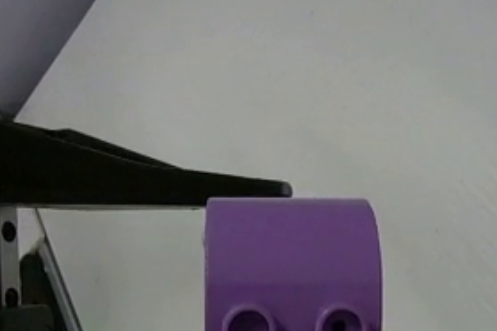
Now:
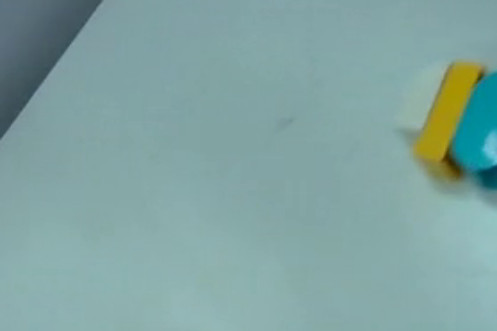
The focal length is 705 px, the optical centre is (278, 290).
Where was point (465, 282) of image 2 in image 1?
out of view
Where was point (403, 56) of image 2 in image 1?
out of view
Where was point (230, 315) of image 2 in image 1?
[418, 157]
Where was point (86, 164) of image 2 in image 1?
out of view
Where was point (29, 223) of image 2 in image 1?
[178, 23]
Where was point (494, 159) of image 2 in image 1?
out of view
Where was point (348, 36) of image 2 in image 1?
out of view
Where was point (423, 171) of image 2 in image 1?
out of view
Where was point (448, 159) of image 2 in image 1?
out of view
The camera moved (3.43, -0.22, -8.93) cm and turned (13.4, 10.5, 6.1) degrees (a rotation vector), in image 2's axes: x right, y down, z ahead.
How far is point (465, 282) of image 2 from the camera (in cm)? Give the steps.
Match in image 1: out of view, so can't triangulate
Estimated depth ≈ 41.1 cm
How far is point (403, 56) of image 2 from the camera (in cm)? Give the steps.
Match in image 1: out of view, so can't triangulate
Estimated depth ≈ 47.9 cm
